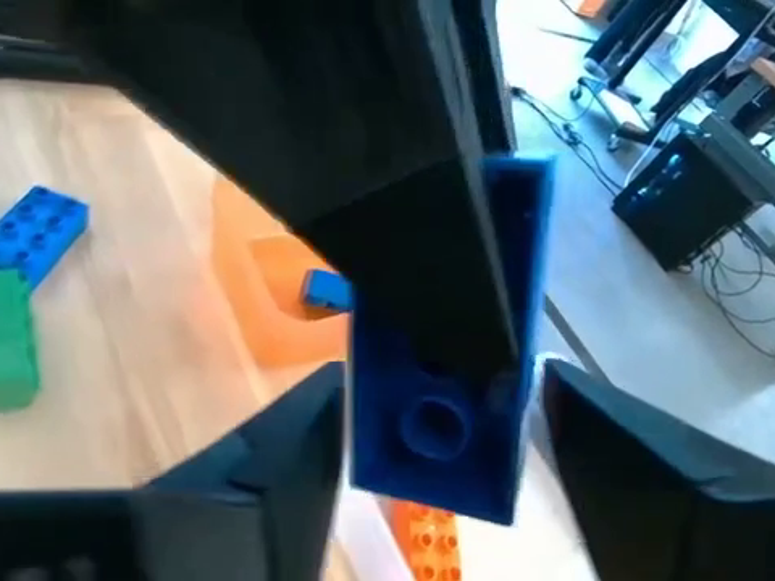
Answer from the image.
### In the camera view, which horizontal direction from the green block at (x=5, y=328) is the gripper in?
Right

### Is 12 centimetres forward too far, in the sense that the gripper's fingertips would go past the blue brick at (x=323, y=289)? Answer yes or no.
No

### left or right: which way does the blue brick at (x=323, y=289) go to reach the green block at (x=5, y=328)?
Left

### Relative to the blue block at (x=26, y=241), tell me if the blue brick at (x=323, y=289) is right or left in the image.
Right

